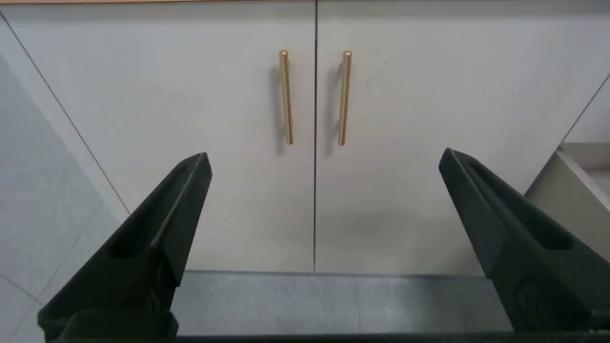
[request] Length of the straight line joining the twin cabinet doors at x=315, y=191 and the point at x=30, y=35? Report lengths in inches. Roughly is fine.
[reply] 17 inches
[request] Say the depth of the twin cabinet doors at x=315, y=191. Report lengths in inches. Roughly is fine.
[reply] 21 inches
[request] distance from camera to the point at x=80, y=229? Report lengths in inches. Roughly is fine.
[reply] 22 inches
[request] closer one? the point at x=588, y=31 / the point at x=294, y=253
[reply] the point at x=588, y=31
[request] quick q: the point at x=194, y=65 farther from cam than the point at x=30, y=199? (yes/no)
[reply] no
